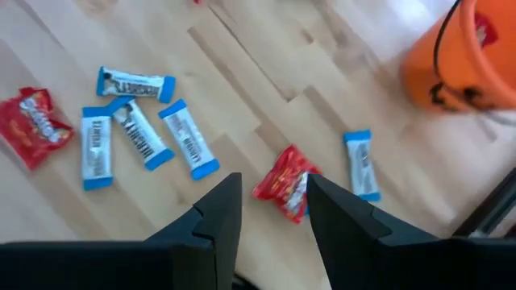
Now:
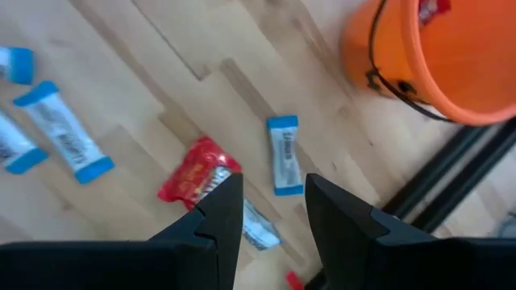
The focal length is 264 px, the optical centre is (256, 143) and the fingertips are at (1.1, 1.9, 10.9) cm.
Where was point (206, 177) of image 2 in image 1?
[294, 179]
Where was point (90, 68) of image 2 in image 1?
[209, 91]
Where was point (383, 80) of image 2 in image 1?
[448, 90]
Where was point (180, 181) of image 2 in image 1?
[272, 182]
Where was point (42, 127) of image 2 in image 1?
[173, 133]
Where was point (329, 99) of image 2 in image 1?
[394, 119]
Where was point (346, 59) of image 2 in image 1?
[407, 84]
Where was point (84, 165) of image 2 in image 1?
[199, 164]
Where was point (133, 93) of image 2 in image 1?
[237, 109]
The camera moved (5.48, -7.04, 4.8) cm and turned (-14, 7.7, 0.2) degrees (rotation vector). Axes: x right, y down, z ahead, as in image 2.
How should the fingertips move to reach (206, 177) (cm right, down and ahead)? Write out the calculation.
Match in image 1: (294, 179)
Lens distortion: small
Without the rotation = (294, 179) rotated by (14, -7.7, -0.2) degrees = (258, 114)
Parallax in y = 114 - 177 = -63 px
Pixels from centre = 114 - 143 = -29 px
Depth = (focal length * move down - pixels from centre * move ahead) / parallax = (264 * (-7.04) - (-29) * 4.8) / (-63) = (-1858.56 - (-139.2)) / (-63) = -1719.36 / (-63) = 27.3 cm
Right of the camera = (x - centre x) * depth / focal length = (206 - 256) * 27.3 / 264 = -5.2 cm
Down from the camera = (y - centre y) * depth / focal length = (177 - 143) * 27.3 / 264 = 3.5 cm
Offset = (right, down, depth) - fingertips = (-5.2, 3.5, 27.3) - (1.1, 1.9, 10.9) = (-6.3, 1.6, 16.4) cm
Between the fingers? no
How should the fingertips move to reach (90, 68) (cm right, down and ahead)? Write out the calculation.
Match in image 1: (209, 91)
Lens distortion: small
Without the rotation = (209, 91) rotated by (14, -7.7, -0.2) degrees = (165, 16)
Parallax in x = 165 - 90 = 75 px
Pixels from centre = 165 - 256 = -91 px
Depth = (focal length * move right - pixels from centre * move ahead) / parallax = (264 * 5.48 - (-91) * 4.8) / 75 = (1446.72 - (-436.8)) / 75 = 1883.52 / 75 = 25.1 cm
Right of the camera: about -16.0 cm
Down from the camera: about -7.3 cm
Offset = (right, down, depth) - fingertips = (-16.0, -7.3, 25.1) - (1.1, 1.9, 10.9) = (-17.1, -9.2, 14.2) cm
Between the fingers? no
